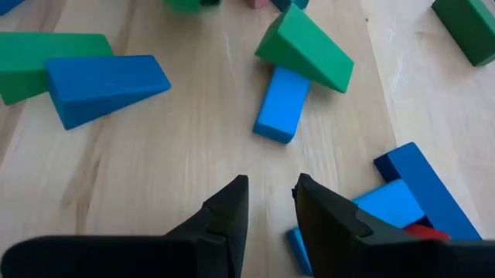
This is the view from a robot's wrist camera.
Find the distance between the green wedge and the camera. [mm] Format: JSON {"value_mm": 152}
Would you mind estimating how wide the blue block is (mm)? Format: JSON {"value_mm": 25}
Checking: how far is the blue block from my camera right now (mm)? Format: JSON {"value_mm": 153}
